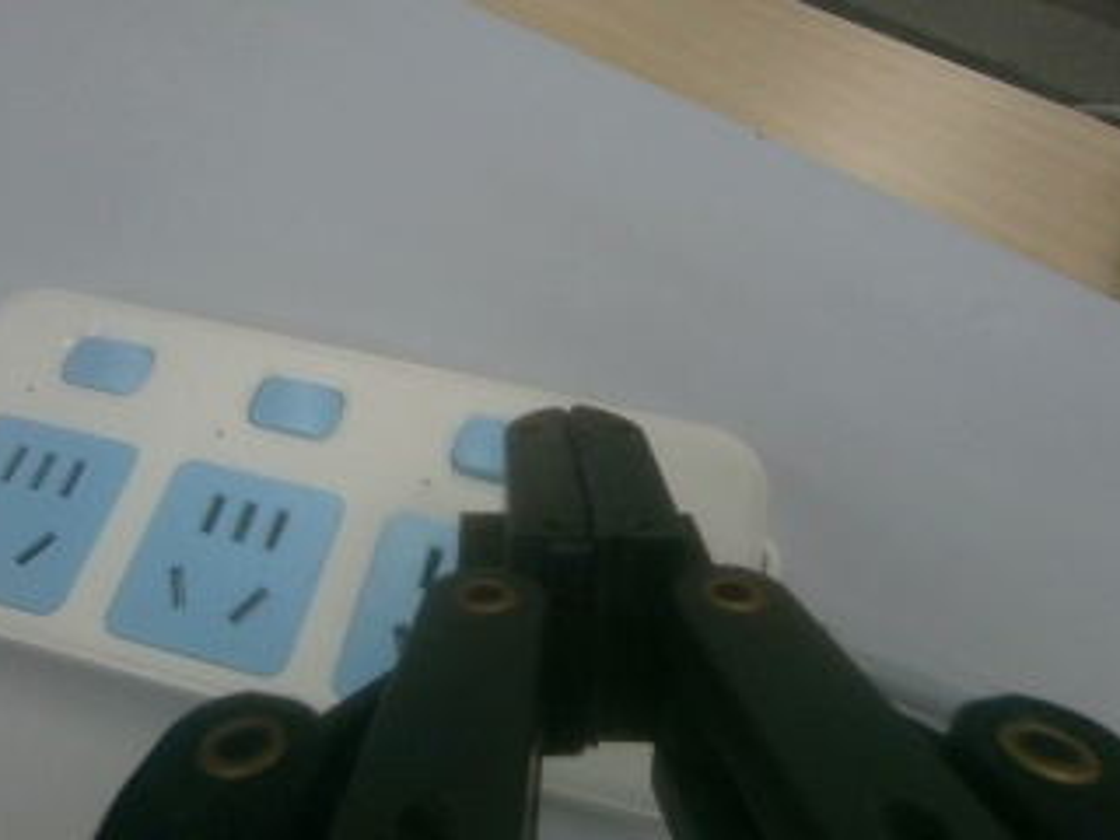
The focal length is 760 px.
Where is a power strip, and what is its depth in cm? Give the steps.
Pixel: (169, 498)
Edges: (163, 679), (236, 330)
Span in pixels = √((236 - 163)² + (679 - 330)²) = 357 px
Real span ≈ 7.1 cm
Distance = focal length × real span / span in pixels = 760 × 7.1 / 357 = 15.1 cm
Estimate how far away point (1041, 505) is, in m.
0.173
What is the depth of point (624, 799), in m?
0.105
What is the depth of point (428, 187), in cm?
21.9
